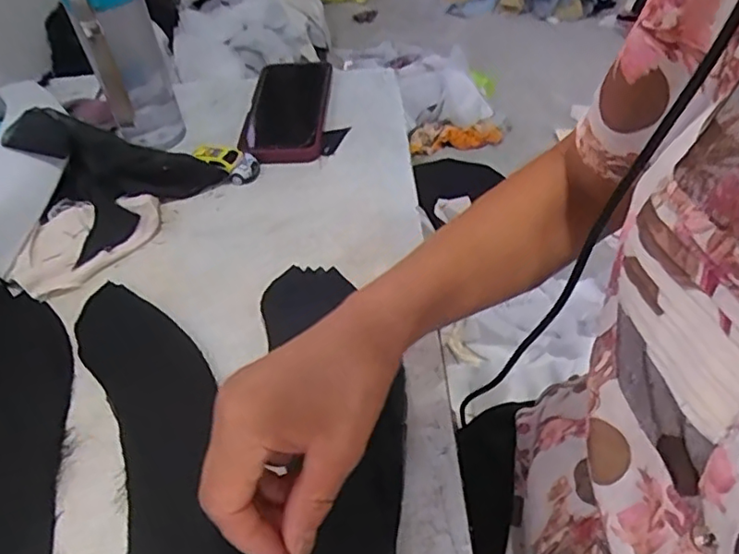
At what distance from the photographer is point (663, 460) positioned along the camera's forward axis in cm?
26.1

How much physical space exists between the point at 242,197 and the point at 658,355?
1.281 feet

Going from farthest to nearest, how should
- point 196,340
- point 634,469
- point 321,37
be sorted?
point 321,37, point 196,340, point 634,469

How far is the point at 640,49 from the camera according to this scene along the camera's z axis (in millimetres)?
275

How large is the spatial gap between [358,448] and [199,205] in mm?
336

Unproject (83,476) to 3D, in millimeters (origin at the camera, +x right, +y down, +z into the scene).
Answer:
(-175, 122, 365)

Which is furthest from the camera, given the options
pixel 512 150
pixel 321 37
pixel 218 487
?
pixel 321 37

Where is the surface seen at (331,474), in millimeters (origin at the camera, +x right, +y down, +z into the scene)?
(-17, 87, 264)

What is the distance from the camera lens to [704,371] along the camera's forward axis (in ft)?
0.711

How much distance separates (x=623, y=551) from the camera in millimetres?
280

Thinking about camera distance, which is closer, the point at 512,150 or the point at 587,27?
the point at 512,150

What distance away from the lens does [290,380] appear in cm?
25.8

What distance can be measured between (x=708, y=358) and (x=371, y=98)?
1.595ft

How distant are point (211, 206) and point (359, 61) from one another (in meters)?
1.049

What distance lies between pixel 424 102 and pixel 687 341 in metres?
1.085

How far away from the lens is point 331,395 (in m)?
0.262

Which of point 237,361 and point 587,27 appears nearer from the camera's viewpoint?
point 237,361

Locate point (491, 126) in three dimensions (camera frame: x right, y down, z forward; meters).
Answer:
(0.264, -0.326, 1.292)

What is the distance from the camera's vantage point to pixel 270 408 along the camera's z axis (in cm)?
25.1

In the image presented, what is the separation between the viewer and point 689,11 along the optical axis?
0.248 meters

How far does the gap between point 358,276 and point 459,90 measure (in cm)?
92.5

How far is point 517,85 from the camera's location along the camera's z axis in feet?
4.571

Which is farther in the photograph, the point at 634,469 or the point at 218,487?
the point at 634,469
